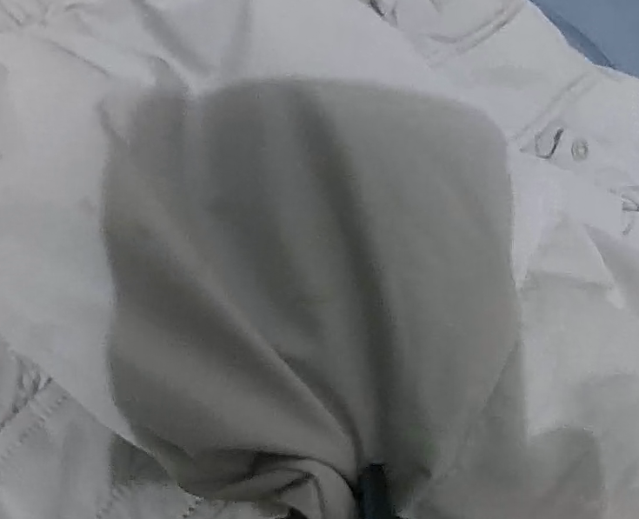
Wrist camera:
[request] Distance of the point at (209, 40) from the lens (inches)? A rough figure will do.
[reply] Roughly 6 in.
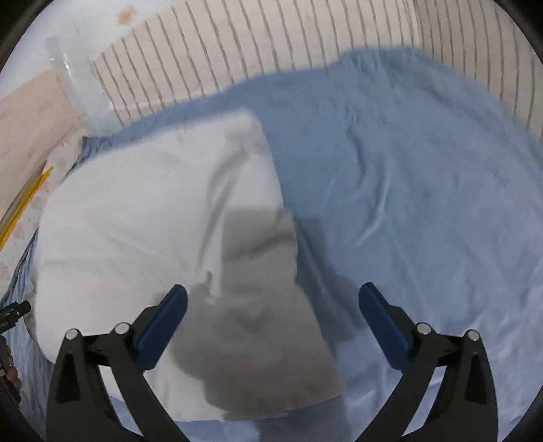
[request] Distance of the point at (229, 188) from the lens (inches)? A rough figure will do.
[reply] Roughly 8 in.
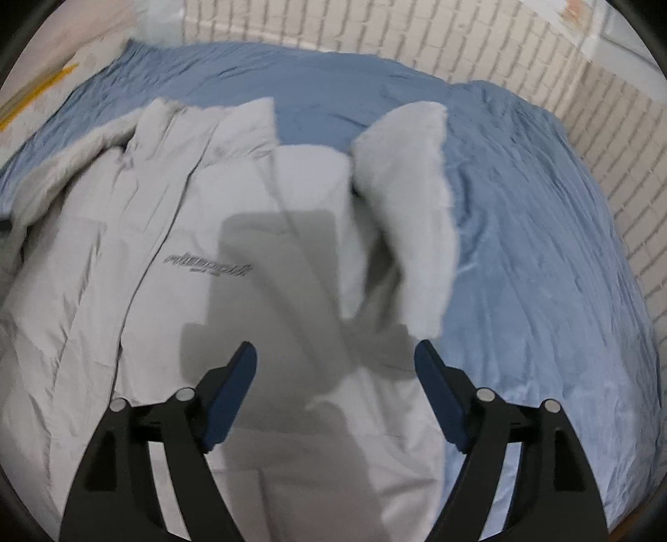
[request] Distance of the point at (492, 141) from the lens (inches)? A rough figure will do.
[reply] Roughly 19 in.
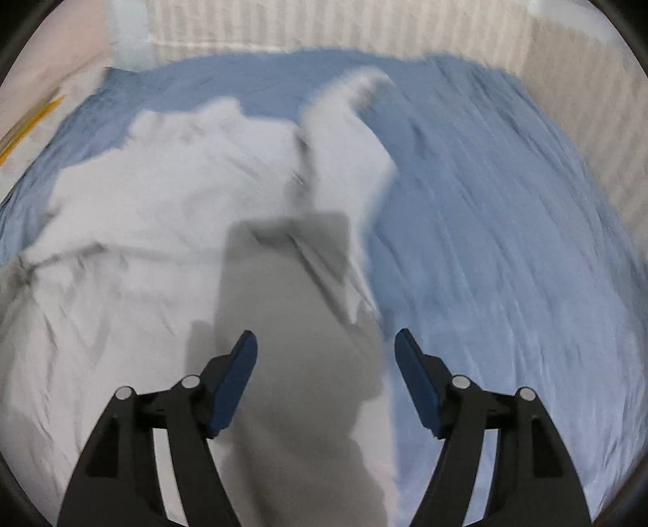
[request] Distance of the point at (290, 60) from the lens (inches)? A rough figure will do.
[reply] Roughly 25 in.
